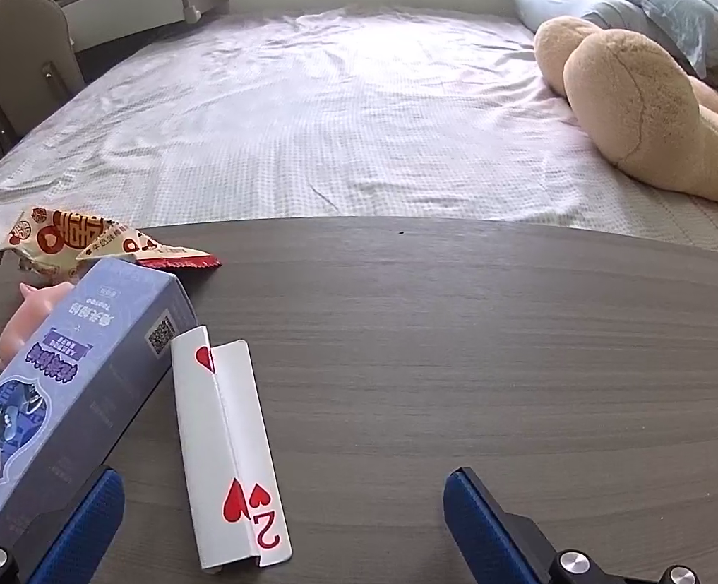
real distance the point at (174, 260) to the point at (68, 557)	14.1 centimeters
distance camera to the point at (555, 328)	17.0 centimeters
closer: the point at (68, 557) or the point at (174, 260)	the point at (68, 557)
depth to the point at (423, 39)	91.1 centimeters
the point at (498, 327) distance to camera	17.0 centimeters
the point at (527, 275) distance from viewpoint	19.1 centimeters
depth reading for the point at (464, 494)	9.8 centimeters
